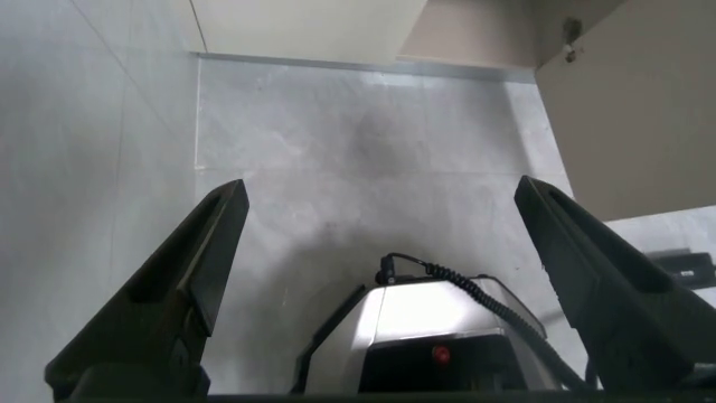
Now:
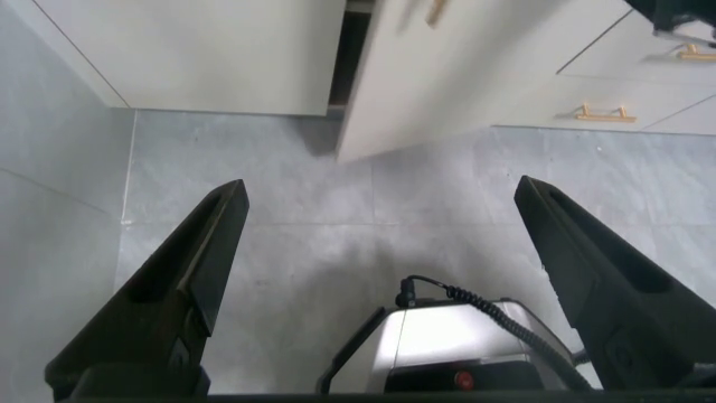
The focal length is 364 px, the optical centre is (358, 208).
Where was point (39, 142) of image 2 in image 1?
[153, 74]
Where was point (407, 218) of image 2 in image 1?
[459, 167]
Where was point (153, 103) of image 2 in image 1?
[233, 47]
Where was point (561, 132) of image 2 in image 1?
hidden
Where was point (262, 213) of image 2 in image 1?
[326, 159]
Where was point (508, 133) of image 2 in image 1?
hidden
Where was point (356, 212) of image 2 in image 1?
[413, 160]
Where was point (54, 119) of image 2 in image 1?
[161, 53]
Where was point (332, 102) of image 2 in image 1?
[402, 51]
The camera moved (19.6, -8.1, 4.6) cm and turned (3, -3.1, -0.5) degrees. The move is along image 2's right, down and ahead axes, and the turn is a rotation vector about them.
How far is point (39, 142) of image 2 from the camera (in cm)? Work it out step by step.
Same point in image 1: (153, 74)
Lens distortion: too large to triangulate
Depth ≈ 53.4 cm
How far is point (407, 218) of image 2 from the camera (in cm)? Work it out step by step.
Same point in image 1: (459, 167)
Lens distortion: small
Without the rotation = (459, 167) rotated by (-3, 3.1, 0.5) degrees = (480, 187)
Parallax in x = 480 - 407 = 73 px
Pixels from centre = 480 - 358 = 122 px
Depth = (focal length * move right - pixels from centre * move ahead) / parallax = (364 * 19.6 - 122 * 4.6) / 73 = (7134.4 - 561.2) / 73 = 6573.2 / 73 = 90.0 cm
